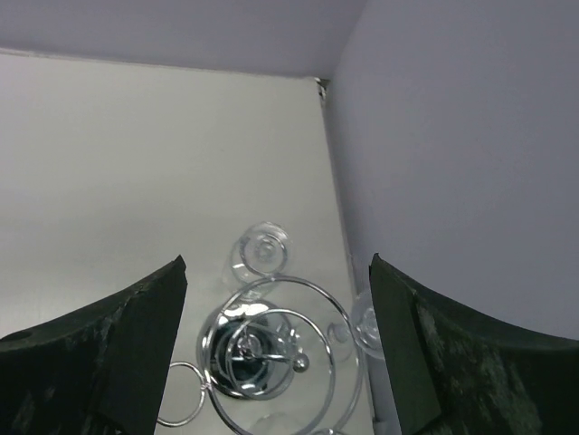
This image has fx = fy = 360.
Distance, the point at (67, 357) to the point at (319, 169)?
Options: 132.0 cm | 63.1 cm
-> 63.1 cm
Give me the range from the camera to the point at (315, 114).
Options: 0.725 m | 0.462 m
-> 0.725 m
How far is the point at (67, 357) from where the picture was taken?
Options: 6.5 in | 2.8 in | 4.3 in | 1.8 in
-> 2.8 in
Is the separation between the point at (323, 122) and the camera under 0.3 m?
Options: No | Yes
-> No
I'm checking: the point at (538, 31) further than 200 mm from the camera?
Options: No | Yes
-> Yes
